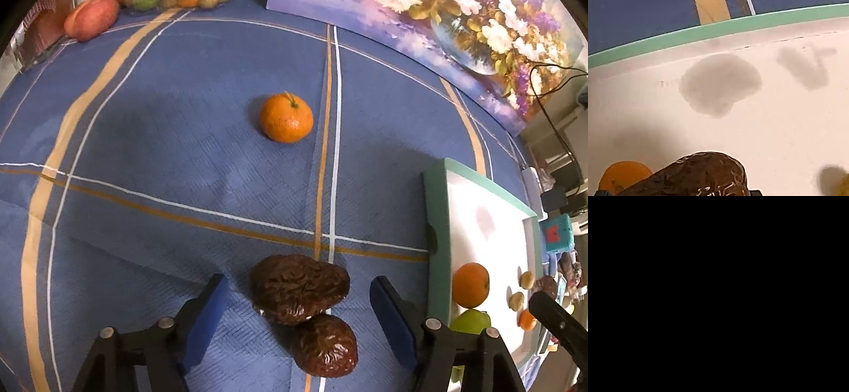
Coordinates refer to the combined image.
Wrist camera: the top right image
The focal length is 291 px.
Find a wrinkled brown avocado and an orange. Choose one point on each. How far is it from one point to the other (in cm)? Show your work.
Wrinkled brown avocado: at (682, 195), depth ≈ 9.8 cm
Orange: at (625, 174), depth ≈ 17.2 cm
Gap across the image ≈ 3.3 cm
Depth gap = 17.2 − 9.8 = 7.4 cm
Total distance = √(gap across the image² + depth gap²) = √(3.3² + 7.4²) = 8.1 cm
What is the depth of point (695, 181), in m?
0.100
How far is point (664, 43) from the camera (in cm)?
21.1
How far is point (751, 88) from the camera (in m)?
0.205
